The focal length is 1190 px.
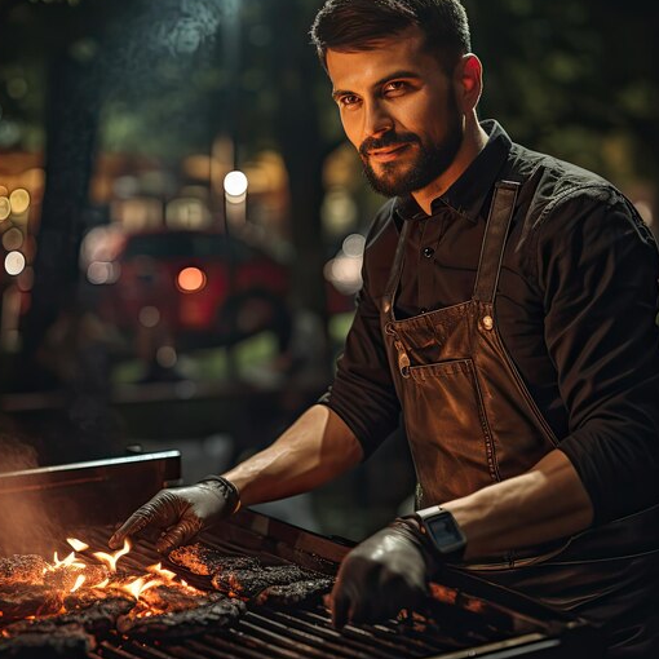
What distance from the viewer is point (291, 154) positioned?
1489cm

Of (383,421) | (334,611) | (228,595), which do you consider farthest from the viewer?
(383,421)

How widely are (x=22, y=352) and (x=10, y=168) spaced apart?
18.3 meters

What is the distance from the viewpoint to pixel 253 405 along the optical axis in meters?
13.4

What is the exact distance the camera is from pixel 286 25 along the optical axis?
12.6 m

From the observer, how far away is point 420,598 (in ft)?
8.57

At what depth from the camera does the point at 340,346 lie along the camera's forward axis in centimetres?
1725

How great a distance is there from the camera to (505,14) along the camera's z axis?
1113 cm

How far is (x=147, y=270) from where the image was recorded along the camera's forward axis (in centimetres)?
1852

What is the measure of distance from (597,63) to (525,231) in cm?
1035

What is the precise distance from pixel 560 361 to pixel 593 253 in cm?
28

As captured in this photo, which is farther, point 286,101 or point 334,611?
point 286,101

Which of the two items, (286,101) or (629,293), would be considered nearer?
(629,293)

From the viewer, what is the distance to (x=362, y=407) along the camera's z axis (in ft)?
12.4

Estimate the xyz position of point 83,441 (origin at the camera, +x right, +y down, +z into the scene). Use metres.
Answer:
(-2.14, 0.97, 10.37)

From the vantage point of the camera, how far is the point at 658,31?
1152 centimetres

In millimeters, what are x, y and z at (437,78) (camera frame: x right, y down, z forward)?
(294, -686, 3251)

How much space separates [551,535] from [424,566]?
0.35 meters

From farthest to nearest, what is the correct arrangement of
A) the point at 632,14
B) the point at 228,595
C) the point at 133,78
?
1. the point at 632,14
2. the point at 133,78
3. the point at 228,595

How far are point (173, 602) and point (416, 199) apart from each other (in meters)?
1.35

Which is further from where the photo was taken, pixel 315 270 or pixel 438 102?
pixel 315 270

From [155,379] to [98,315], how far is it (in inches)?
82.5

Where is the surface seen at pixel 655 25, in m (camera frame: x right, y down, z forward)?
(3.11, -2.90, 11.39)
